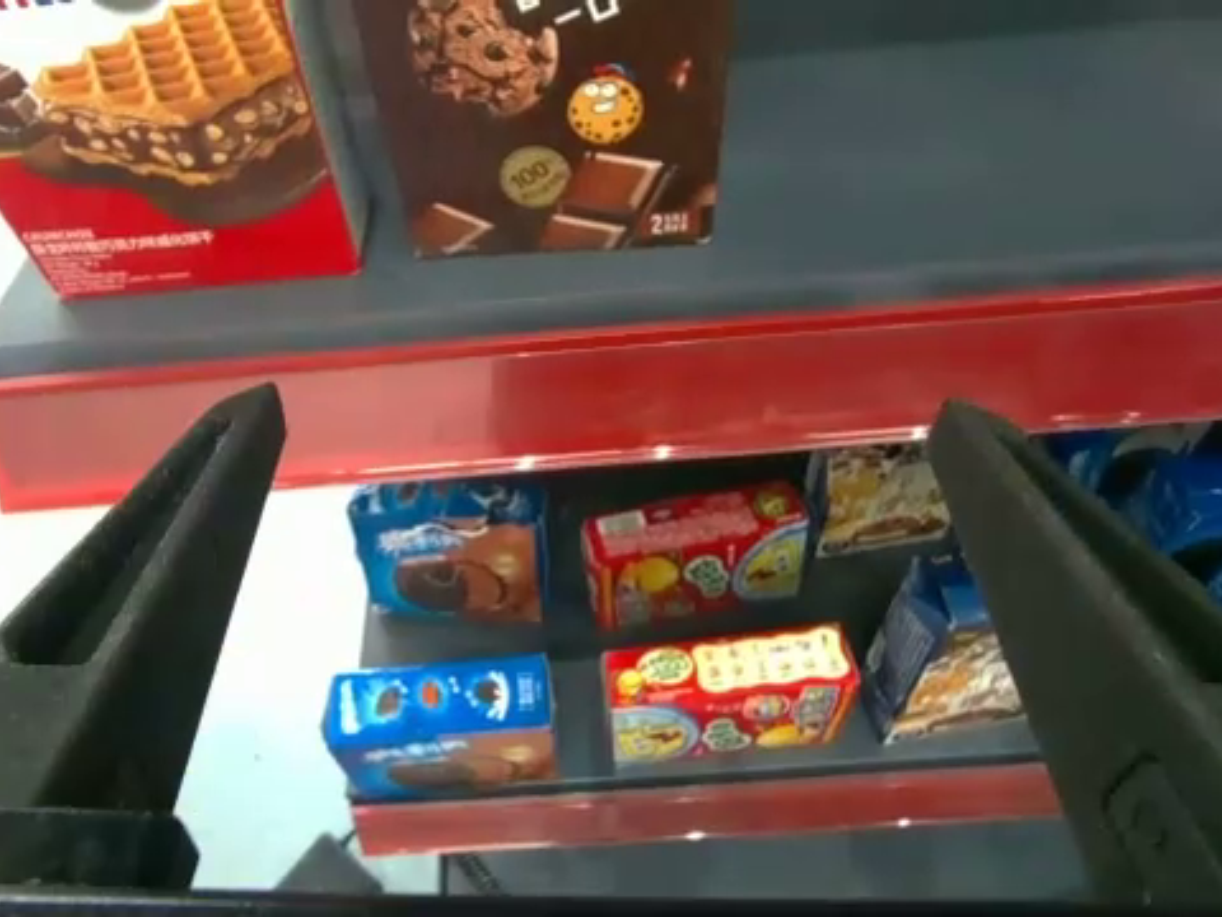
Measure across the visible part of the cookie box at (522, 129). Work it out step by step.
True size ≈ 8.8 cm
Edges: (380, 129), (721, 129)
Apparent size = 721 - 380 = 341 px
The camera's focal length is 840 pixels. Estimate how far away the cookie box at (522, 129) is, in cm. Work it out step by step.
Distance from the camera = focal length · true size / apparent size = 840 · 8.8 / 341 = 21.7 cm
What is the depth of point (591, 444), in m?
0.237
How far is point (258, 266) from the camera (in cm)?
23.6
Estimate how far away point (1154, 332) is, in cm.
22.3
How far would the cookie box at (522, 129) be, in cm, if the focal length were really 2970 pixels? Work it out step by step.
Distance from the camera = focal length · true size / apparent size = 2970 · 8.8 / 341 = 76.6 cm
